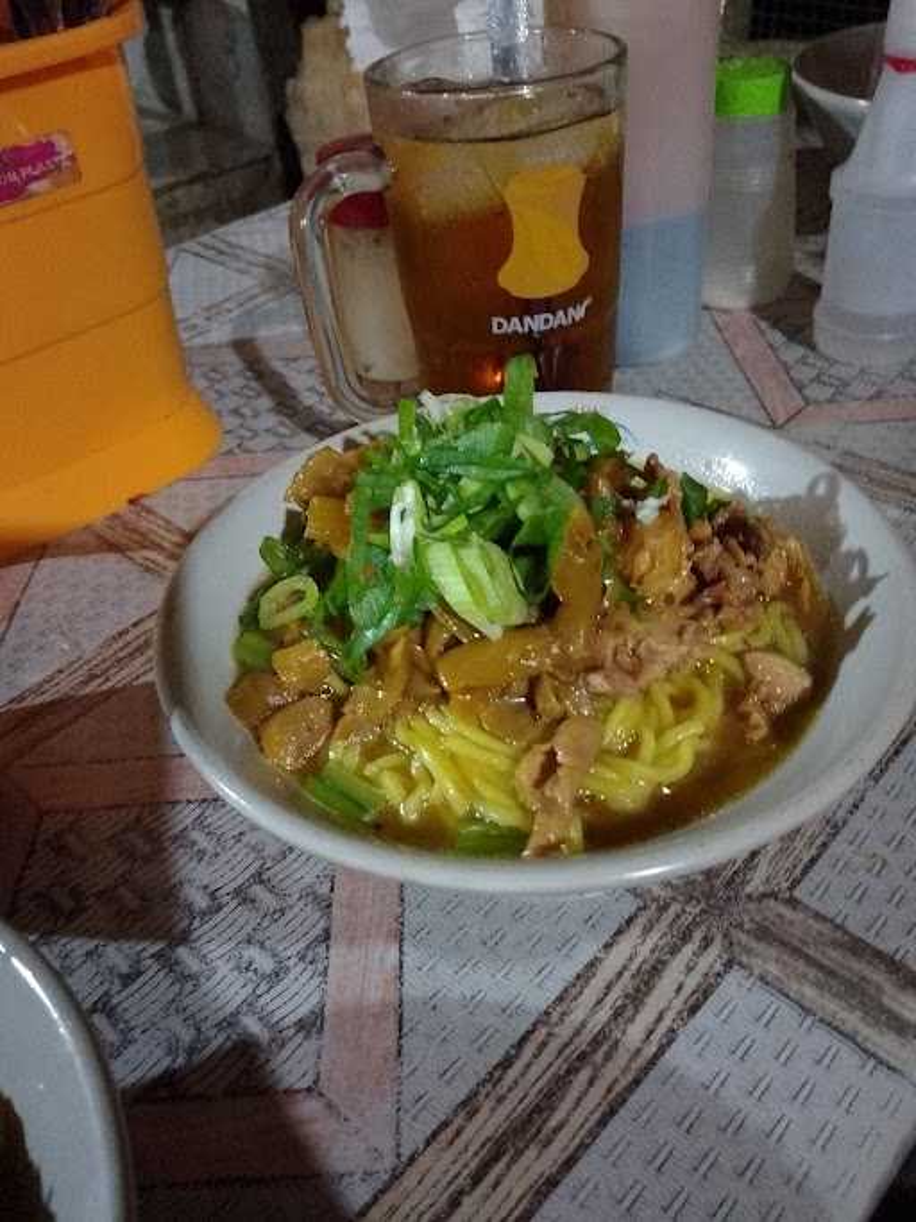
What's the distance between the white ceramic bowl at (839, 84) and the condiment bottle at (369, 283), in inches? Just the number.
10.4
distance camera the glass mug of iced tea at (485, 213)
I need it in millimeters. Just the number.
606
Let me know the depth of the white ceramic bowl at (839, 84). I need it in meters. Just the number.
0.787
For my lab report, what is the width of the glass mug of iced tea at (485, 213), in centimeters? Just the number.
11.3
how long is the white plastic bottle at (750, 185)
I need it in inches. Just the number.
4.2
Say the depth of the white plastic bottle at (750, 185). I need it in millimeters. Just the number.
711
